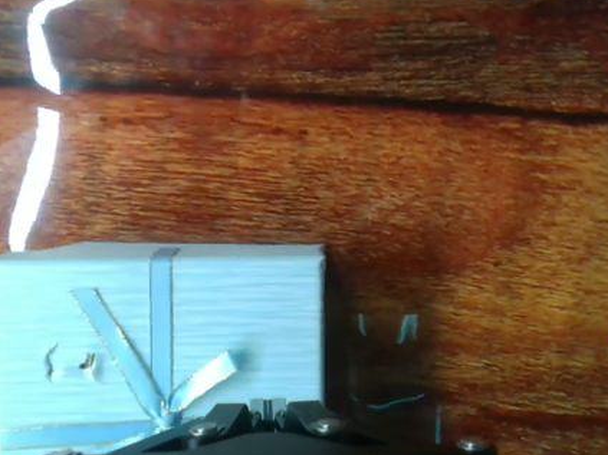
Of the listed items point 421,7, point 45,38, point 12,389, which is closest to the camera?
point 12,389

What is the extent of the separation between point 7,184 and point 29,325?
13.8cm

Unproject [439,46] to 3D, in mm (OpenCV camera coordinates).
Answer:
(71, -95, 346)

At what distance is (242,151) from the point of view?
1.203 ft

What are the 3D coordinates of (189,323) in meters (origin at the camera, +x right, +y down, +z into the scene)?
(-0.052, 0.043, 0.291)

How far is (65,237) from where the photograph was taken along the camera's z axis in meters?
0.39

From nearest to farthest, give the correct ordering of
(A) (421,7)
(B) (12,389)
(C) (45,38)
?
(B) (12,389) < (A) (421,7) < (C) (45,38)

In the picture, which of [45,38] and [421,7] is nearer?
[421,7]

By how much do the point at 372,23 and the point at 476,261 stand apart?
139mm

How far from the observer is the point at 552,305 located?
1.141 ft

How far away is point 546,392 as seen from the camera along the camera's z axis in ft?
1.15

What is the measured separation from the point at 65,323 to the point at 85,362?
0.78 inches

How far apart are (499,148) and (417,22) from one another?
79 millimetres

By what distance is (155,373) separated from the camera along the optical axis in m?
0.29

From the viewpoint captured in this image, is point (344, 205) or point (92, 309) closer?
point (92, 309)

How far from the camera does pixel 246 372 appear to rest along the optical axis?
29.3 centimetres

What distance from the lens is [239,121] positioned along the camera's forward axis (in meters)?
0.36

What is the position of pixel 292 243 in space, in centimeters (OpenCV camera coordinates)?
(-0.7, 0.9, 36.7)

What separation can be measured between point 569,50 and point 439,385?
188mm

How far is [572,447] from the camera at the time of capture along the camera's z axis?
352mm

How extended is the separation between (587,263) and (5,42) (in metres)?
0.35

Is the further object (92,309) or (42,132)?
(42,132)

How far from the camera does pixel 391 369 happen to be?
364mm
